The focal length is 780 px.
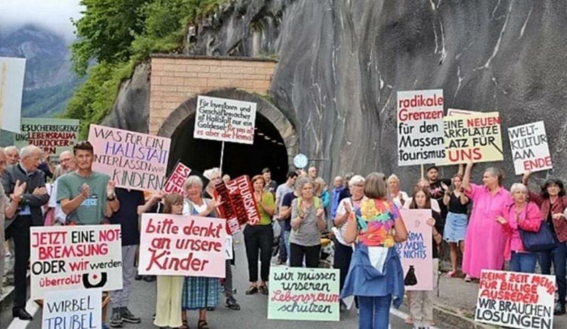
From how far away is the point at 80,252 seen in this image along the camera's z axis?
755 cm

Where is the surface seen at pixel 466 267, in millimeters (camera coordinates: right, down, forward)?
(2636, 1477, 11242)

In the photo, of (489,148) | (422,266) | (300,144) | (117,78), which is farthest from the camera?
(117,78)

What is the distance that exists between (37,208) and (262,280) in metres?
4.00

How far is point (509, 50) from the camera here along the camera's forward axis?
44.1 feet

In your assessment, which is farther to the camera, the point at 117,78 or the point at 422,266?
the point at 117,78

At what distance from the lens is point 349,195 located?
12961 millimetres

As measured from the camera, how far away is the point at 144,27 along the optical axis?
53219 mm

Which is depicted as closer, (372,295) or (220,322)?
(372,295)

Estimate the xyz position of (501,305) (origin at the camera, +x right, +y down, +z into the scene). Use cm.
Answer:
(239, 154, 855)

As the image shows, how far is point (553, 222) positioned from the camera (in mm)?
9555

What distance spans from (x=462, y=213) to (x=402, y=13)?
5.69 m

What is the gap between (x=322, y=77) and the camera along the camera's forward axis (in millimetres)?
26031

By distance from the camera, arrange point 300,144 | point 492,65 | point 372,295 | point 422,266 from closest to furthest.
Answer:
point 372,295 → point 422,266 → point 492,65 → point 300,144

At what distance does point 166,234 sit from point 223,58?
69.3 feet

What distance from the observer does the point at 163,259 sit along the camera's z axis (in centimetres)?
830

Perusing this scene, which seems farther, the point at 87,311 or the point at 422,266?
the point at 422,266

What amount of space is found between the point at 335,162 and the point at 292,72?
589 centimetres

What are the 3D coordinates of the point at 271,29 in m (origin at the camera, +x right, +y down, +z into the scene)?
(-0.52, -5.67, 32.84)

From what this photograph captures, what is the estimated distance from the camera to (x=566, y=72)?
12.0 meters

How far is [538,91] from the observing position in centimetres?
1248

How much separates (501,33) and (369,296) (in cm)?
800

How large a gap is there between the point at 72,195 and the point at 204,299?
1948 mm
